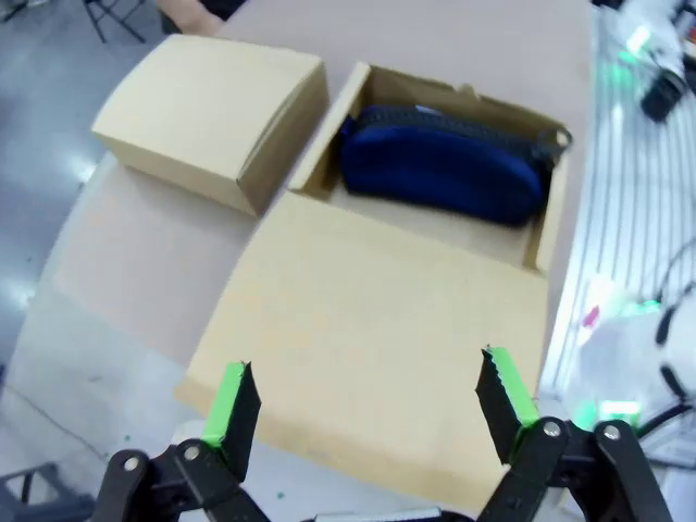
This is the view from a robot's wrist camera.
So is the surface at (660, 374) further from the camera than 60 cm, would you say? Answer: no
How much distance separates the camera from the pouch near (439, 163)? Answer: 37.6 cm
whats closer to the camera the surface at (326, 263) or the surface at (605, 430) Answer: the surface at (605, 430)
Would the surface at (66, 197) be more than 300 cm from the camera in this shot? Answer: no
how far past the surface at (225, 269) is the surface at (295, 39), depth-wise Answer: 11.6 cm
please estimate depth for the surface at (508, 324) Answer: 28.3 cm
